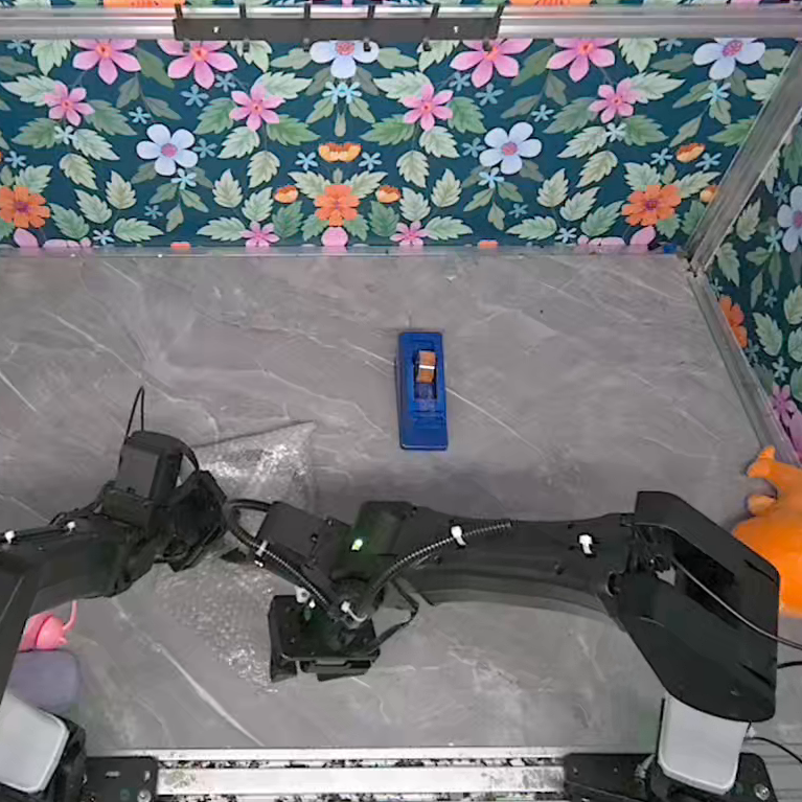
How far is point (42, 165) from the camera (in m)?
1.135
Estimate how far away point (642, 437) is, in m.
1.015
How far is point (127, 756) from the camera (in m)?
0.773
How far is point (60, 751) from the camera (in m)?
0.651
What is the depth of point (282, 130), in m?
1.100
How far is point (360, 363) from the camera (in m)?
1.101
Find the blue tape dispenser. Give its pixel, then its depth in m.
(420, 354), 1.011 m
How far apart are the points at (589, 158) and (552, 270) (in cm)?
18.7
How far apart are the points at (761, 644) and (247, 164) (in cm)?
87.9
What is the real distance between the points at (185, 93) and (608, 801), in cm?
94.4
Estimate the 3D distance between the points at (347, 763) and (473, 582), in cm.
36.6
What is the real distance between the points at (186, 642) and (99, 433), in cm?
30.2
